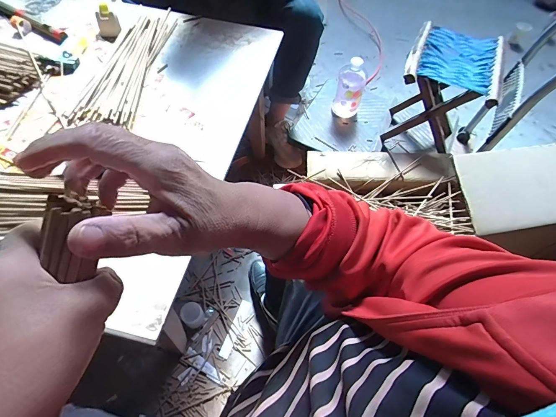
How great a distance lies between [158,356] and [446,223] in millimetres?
793

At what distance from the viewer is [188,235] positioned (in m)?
0.189

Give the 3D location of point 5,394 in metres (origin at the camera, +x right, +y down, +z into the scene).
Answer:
(-0.113, 0.077, 0.132)

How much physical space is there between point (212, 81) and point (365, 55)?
1.154 m

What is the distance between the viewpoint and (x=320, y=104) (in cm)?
115.9

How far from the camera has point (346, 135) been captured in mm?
1093

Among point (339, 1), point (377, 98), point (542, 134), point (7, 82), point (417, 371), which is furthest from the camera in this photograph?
point (339, 1)

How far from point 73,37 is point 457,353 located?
3.130 ft

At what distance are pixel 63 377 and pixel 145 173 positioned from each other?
4.14 inches

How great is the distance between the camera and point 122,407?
0.752 meters

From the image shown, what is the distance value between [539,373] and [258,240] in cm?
17.3

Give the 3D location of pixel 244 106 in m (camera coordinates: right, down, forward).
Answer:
(-0.068, -0.209, 0.658)

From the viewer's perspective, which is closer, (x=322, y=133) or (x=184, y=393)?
(x=184, y=393)

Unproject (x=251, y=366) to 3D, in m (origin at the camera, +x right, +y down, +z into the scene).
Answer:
(-0.067, 0.400, 0.809)

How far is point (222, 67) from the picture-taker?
74.5 centimetres

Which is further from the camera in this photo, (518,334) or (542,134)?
(542,134)

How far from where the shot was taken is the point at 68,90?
2.226 feet

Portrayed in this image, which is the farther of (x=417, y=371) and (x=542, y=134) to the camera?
(x=542, y=134)

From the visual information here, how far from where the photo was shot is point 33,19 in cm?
78.6

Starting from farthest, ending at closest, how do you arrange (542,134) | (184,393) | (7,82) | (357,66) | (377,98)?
(542,134) > (377,98) > (357,66) > (184,393) > (7,82)

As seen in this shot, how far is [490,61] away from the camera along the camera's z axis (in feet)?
2.804

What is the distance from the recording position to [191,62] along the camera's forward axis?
0.757 meters

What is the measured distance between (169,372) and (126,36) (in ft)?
2.719
